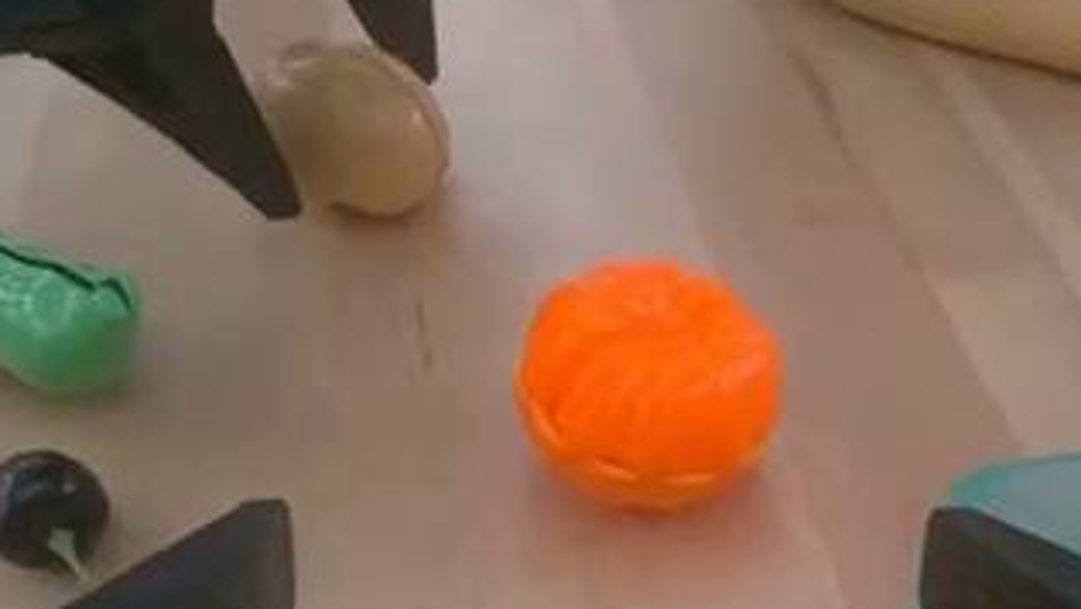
Would sliding the orange toy fruit at <655, 354> a little rightward in the image bring it nearer to the pea pod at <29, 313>?
no

In this photo, which edge of the pea pod faces toward the orange toy fruit at <655, 354>: left or right?
right

